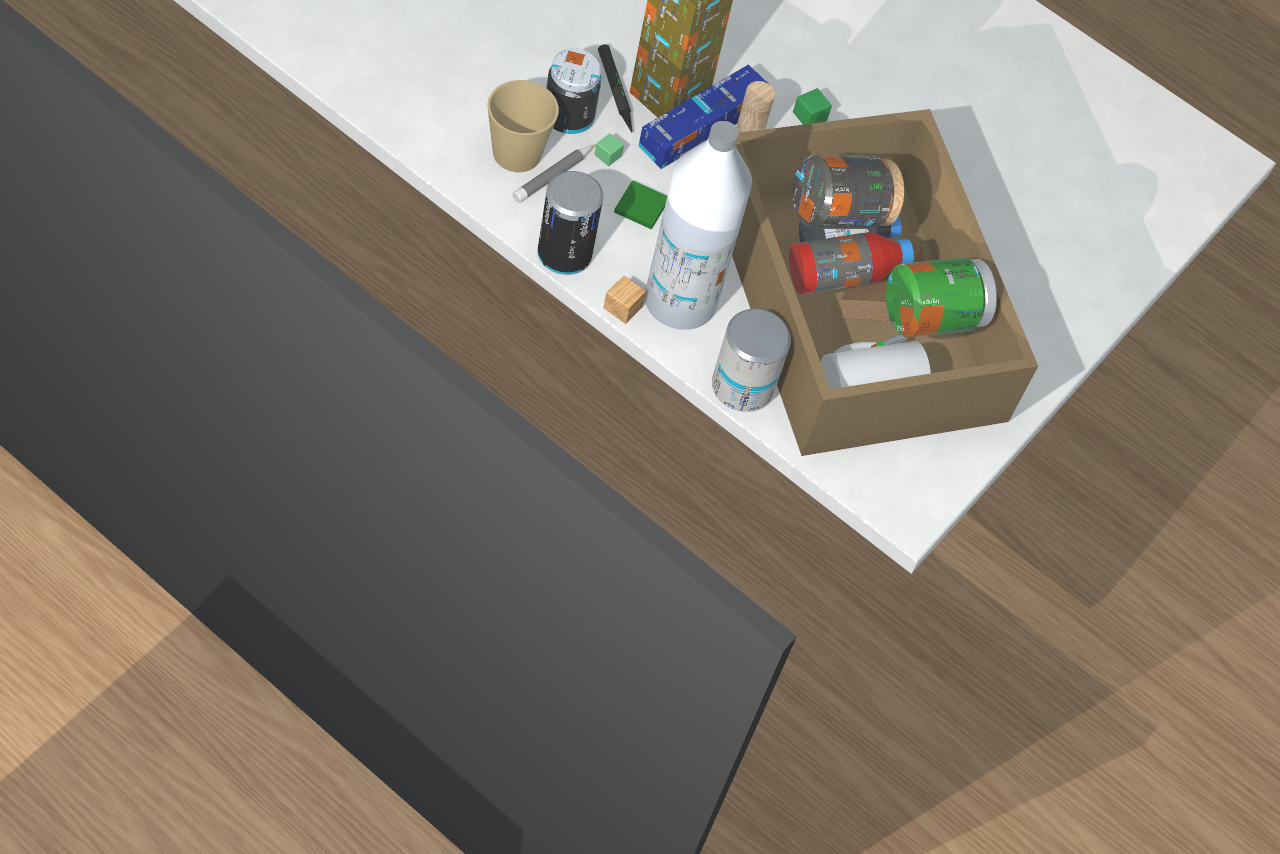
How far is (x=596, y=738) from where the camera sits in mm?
2282

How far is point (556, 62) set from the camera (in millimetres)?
2538

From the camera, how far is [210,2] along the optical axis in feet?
8.656

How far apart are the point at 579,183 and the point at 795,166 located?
29.9 centimetres

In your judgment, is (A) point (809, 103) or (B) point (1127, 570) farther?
(B) point (1127, 570)

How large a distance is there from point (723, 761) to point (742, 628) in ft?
0.847

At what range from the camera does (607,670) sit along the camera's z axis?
2.149m

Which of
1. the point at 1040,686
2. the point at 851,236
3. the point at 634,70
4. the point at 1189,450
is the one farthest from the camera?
the point at 1189,450

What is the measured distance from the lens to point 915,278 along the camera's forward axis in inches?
92.88

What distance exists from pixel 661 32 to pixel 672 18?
37 millimetres

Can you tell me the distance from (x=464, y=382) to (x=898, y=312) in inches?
24.95

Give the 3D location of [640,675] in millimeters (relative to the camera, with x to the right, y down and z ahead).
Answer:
(1, 250, 2104)

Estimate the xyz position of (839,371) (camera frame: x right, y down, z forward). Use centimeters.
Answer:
(22.7, -6.3, 238.1)

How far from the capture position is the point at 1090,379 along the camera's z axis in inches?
133.96

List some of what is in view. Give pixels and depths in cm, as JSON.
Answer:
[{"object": "jar", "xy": [575, 89], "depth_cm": 253.0}, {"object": "cup", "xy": [520, 123], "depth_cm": 257.4}]

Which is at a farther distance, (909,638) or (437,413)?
(909,638)

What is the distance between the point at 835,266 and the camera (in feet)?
7.945

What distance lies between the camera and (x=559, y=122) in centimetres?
258.2
